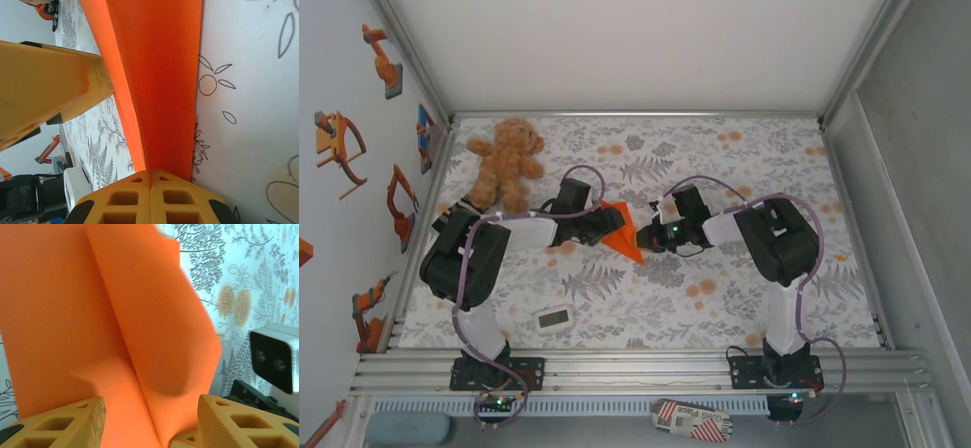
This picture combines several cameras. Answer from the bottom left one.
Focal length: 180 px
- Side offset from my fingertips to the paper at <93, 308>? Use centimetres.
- It comes to 2.8cm to the left.
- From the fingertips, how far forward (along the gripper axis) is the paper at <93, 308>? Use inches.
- Something like 0.6in.
